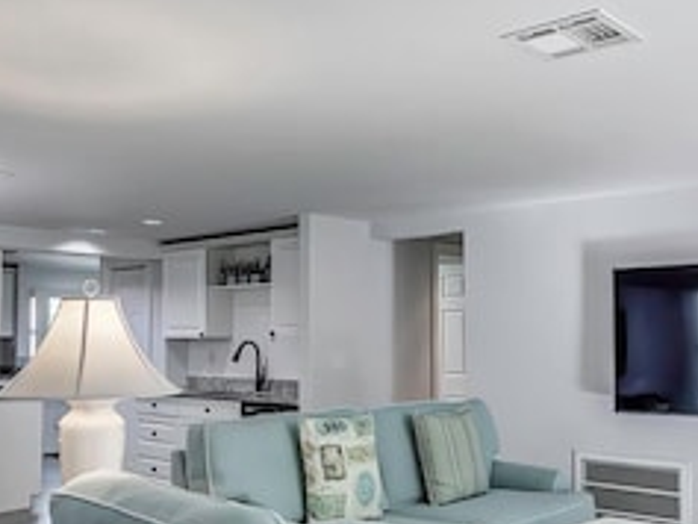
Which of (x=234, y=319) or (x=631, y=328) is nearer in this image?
(x=631, y=328)

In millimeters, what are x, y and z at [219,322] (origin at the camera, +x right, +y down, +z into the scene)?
(-1155, 536, 7484)

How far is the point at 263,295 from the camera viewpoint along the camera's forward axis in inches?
286

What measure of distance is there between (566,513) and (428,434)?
0.77m

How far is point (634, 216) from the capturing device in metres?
5.37

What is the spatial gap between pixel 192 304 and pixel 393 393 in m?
1.95

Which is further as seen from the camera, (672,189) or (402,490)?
(672,189)

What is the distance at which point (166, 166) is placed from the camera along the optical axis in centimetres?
444

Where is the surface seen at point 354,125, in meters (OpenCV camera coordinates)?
(0.01, -0.57, 3.64)

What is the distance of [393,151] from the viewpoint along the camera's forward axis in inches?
164

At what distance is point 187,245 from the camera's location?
767 cm

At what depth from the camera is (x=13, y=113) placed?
3319 millimetres

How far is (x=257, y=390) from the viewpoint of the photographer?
7223 millimetres

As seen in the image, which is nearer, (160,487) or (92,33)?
(160,487)

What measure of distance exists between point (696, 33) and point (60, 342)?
209 centimetres

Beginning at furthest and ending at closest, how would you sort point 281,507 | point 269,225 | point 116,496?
point 269,225
point 281,507
point 116,496

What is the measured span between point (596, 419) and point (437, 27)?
3.56m

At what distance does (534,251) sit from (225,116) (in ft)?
9.64

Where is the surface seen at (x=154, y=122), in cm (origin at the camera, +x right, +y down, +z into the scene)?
(-81, -57, 351)

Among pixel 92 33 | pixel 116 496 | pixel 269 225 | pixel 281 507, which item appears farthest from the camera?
pixel 269 225

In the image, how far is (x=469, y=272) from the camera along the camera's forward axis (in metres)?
6.08

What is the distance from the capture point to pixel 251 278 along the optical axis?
24.1ft

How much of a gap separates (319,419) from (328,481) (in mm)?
319
